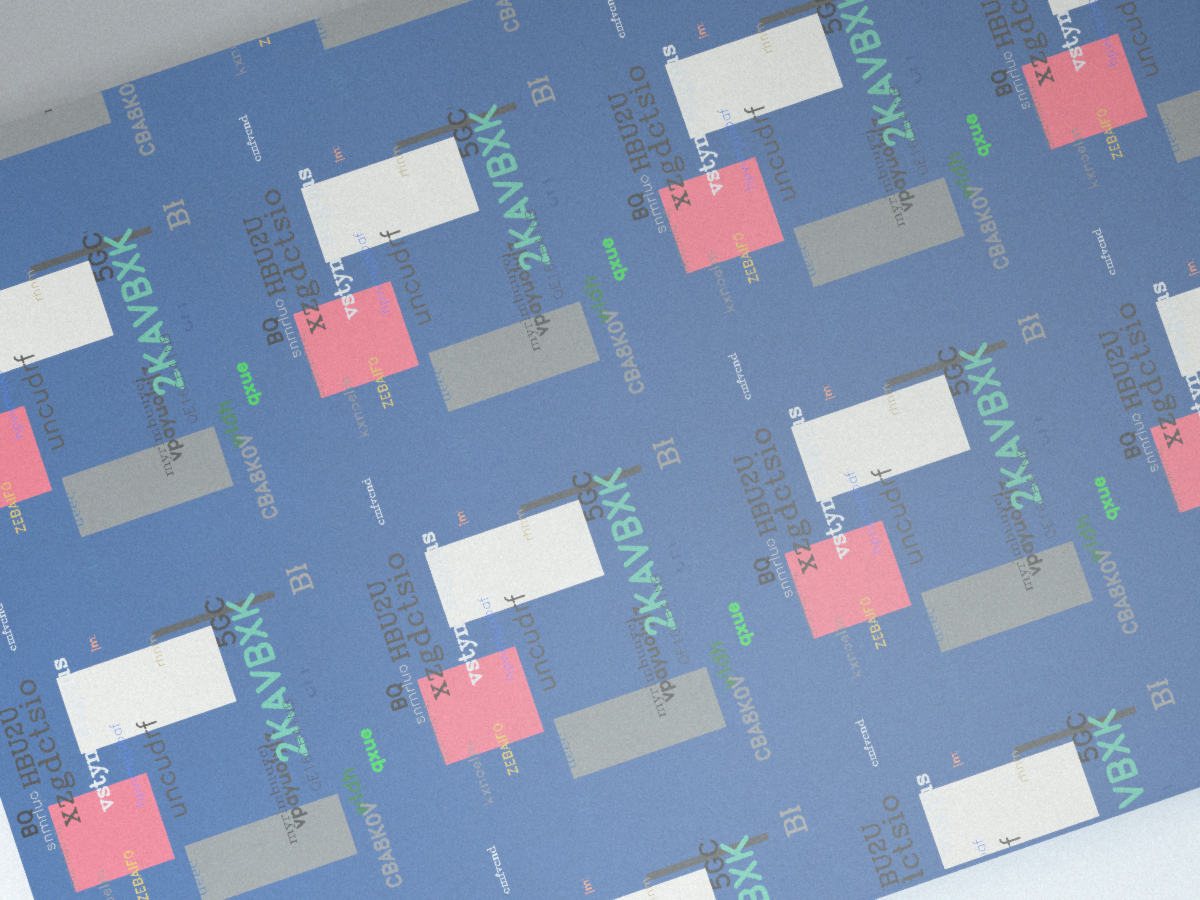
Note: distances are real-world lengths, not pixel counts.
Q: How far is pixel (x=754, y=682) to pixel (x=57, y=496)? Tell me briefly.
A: I'd say 11.8 cm.
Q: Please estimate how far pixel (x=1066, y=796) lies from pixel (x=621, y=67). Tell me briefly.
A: 14.0 cm
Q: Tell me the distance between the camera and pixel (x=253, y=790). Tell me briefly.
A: Pixel (x=253, y=790) sits about 66.9 cm away.
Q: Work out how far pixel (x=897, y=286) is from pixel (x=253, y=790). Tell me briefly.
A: Roughly 13.4 cm.
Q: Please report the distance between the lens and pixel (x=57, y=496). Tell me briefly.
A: It's 67.3 cm away.
